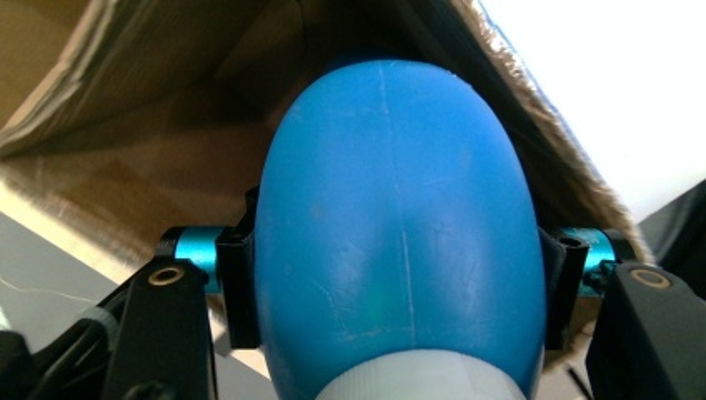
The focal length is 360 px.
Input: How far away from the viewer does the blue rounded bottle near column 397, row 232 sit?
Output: 69 millimetres.
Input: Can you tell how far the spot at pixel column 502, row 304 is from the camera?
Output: 69 millimetres.
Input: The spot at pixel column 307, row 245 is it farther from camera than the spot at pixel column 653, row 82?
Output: Nope.
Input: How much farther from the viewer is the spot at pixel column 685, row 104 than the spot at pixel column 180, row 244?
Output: 161 millimetres.
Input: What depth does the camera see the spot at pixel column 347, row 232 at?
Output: 70 millimetres.
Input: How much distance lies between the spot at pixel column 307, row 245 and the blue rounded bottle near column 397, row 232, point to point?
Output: 18 millimetres.
